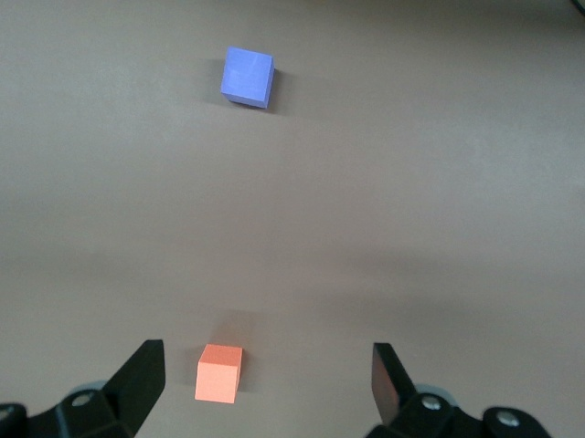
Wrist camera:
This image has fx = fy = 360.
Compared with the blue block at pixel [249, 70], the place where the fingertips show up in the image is lower.
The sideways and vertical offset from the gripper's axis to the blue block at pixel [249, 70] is 4.6cm left and 22.1cm up.
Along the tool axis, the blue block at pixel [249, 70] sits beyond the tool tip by 32.9cm.
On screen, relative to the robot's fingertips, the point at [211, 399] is lower.
